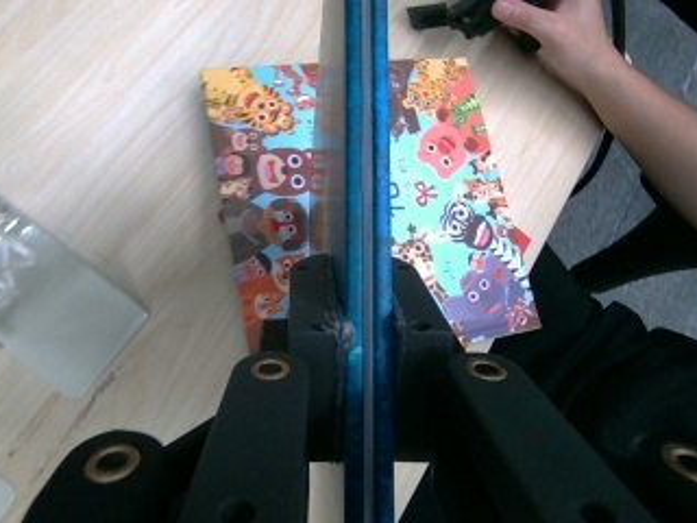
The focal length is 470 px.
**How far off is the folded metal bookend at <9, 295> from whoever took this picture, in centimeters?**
33.6

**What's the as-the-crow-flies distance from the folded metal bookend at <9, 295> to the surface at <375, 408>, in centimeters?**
36.7

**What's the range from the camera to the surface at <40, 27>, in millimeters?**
377

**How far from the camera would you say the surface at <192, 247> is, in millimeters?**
387

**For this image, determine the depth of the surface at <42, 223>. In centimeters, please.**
35.3

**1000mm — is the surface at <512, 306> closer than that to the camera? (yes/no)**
yes

